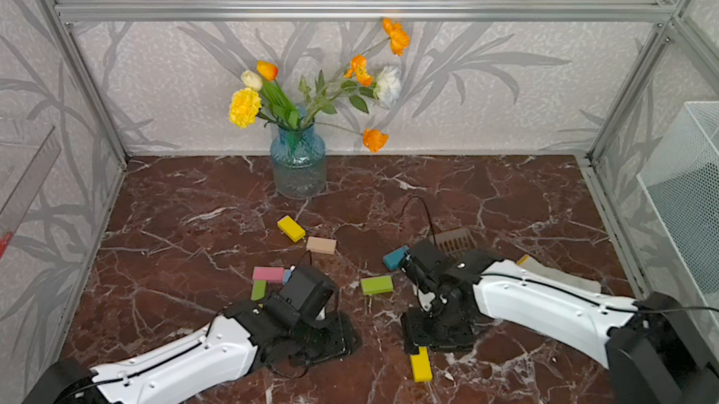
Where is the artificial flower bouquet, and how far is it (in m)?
(256, 100), 0.924 m
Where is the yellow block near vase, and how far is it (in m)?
(288, 225), 1.092 m
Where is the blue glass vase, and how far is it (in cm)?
(298, 157), 105.9 cm
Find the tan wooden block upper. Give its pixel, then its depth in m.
(317, 245), 1.059 m
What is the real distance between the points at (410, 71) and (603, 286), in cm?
60.2
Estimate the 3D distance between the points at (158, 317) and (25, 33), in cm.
57.9
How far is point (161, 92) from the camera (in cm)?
113.2
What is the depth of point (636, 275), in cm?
106.5
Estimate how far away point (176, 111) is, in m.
1.176
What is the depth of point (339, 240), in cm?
107.4
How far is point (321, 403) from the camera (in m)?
0.857
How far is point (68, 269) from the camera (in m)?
1.052
